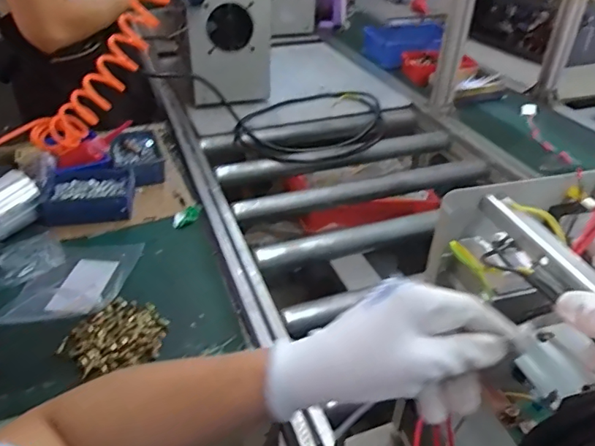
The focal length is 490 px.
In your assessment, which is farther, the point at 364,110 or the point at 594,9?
the point at 594,9

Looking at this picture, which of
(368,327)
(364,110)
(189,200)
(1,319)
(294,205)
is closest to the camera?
(368,327)

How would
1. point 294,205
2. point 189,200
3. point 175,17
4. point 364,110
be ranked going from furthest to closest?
point 175,17
point 364,110
point 294,205
point 189,200

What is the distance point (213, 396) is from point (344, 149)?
0.89 meters

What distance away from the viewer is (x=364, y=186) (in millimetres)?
1040

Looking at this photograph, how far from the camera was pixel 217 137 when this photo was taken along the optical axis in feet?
3.90

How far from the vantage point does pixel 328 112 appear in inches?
50.40

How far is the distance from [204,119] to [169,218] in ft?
1.60

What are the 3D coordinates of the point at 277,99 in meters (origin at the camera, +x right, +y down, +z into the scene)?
(-0.057, -0.350, 1.386)

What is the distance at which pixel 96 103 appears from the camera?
3.004 feet

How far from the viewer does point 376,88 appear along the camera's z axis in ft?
4.87

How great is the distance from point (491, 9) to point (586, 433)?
1.93m

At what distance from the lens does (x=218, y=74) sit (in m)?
1.24

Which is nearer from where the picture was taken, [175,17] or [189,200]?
[189,200]

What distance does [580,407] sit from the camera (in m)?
0.29

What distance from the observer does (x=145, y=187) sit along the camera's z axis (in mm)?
932

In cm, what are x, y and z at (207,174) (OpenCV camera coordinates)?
(-18.9, -10.2, 102.8)

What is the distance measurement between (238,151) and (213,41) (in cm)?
27.5

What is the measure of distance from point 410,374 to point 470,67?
1.39 metres

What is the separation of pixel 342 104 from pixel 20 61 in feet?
2.53

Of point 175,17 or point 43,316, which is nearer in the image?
point 43,316

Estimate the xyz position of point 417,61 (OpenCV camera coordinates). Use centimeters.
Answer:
(36.5, -49.5, 150.1)

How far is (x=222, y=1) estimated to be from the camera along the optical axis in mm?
1147
